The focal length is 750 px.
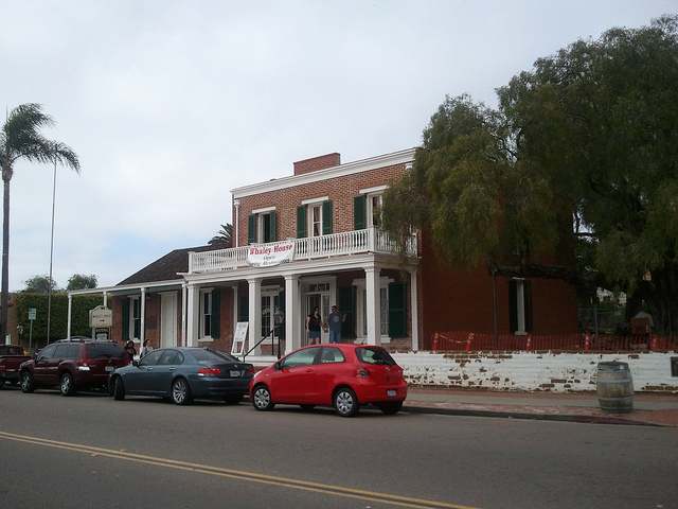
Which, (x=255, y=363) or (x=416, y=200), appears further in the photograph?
(x=255, y=363)

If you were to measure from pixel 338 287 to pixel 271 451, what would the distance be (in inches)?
703

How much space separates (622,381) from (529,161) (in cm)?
816

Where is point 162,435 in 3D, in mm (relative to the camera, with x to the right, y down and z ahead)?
(-2850, 2919, 12172)

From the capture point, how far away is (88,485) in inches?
326

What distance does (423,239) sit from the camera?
26000mm

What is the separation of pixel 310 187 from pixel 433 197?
861 centimetres

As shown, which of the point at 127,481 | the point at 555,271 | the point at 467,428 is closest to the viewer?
the point at 127,481

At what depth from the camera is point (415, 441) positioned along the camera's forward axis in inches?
447

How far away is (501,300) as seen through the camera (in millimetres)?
29156

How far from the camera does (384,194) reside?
23844 mm

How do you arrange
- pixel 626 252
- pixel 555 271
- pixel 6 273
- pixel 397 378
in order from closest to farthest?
1. pixel 397 378
2. pixel 626 252
3. pixel 555 271
4. pixel 6 273

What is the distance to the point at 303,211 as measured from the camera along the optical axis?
2930cm

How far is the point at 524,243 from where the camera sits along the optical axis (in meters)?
22.5

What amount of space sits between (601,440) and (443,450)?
2740 mm

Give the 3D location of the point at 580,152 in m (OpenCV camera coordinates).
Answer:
(6.83, -2.90, 21.34)

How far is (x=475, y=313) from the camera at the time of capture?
28.2 m

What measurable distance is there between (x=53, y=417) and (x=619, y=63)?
1697cm

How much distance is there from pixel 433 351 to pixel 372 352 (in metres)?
6.50

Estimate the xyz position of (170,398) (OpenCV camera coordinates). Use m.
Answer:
(-4.26, 3.62, 19.00)

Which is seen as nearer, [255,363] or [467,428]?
[467,428]

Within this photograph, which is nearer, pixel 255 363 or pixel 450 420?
pixel 450 420

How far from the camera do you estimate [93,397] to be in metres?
21.5
